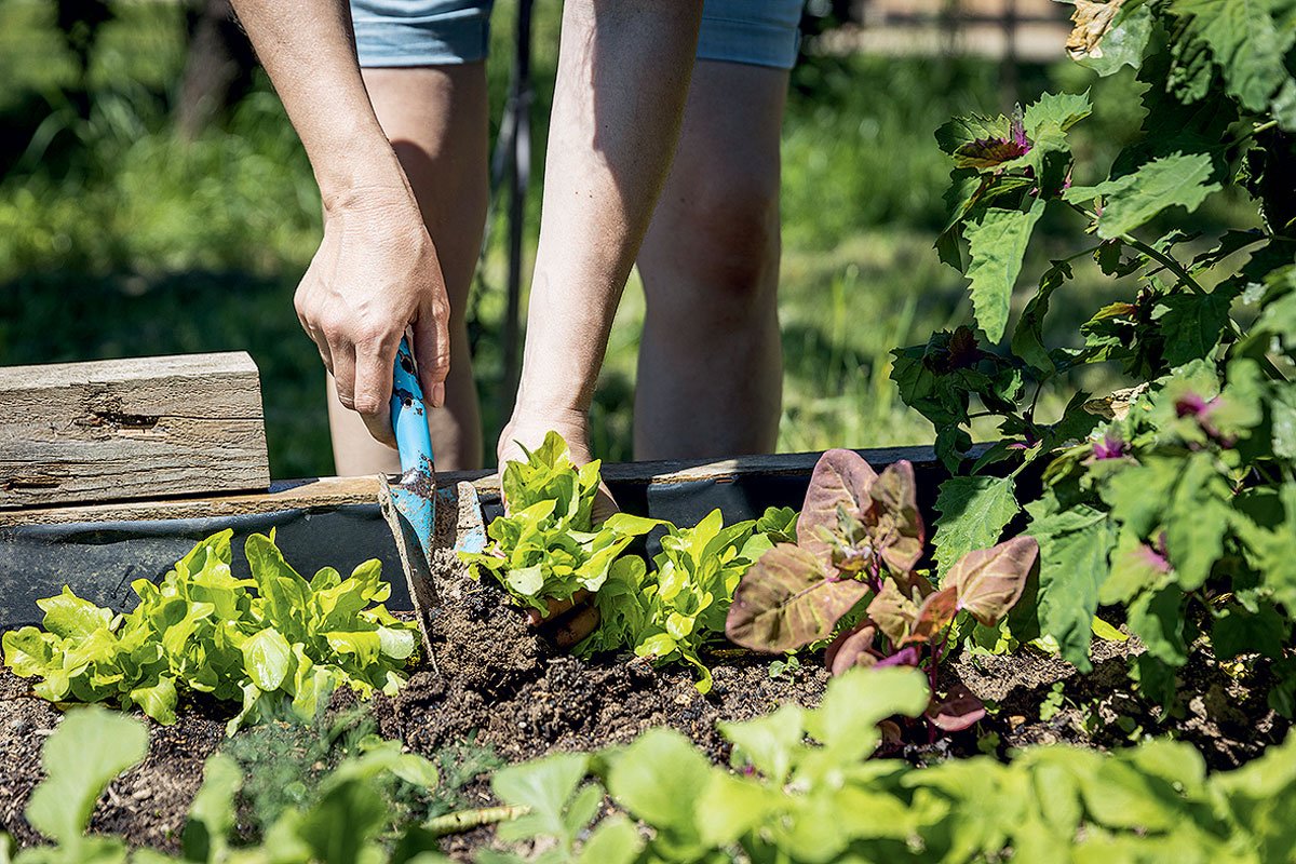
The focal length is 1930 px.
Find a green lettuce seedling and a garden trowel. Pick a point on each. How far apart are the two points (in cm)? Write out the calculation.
Green lettuce seedling: pixel (682, 591), depth ≈ 121.5 cm
Garden trowel: pixel (422, 496), depth ≈ 123.8 cm
Gap in the image plane ≈ 17.6 cm
Depth gap = 123.8 − 121.5 = 2.3 cm
Straight-line distance = √(gap in the image plane² + depth gap²) = √(17.6² + 2.3²) = 17.7 cm
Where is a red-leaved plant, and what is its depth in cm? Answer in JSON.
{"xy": [882, 566], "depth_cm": 111.2}
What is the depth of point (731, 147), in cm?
147.1
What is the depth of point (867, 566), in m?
1.101
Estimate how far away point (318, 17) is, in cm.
119.5
